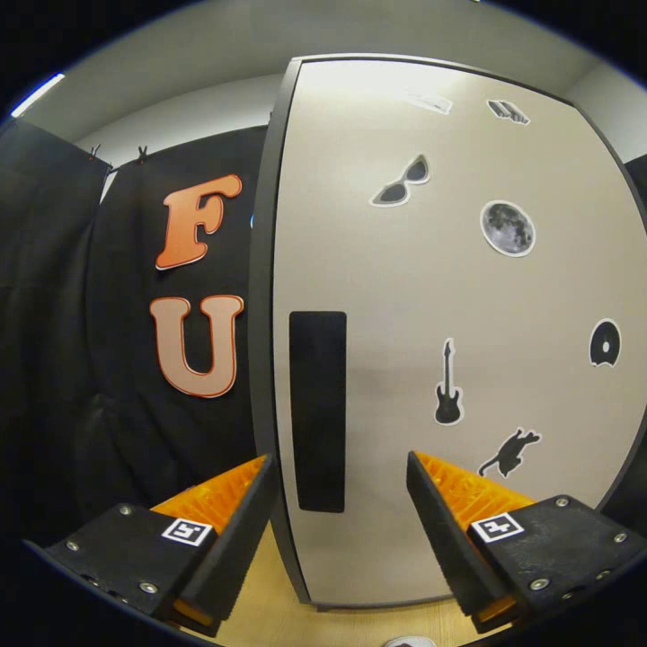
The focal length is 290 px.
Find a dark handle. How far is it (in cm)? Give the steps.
Position in the image: (318, 411)
Endpoints: (291, 412), (346, 412)
Size in pixels = 346 − 291 = 55 px
Physical size ≈ 3.9 cm
Distance = focal length × physical size ÷ size in pixels = 290 × 3.9 ÷ 55 = 20.6 cm
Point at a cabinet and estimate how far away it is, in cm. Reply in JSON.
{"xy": [471, 359], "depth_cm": 19.3}
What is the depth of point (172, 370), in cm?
60.5
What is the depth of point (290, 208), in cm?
19.9
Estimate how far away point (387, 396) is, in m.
0.197
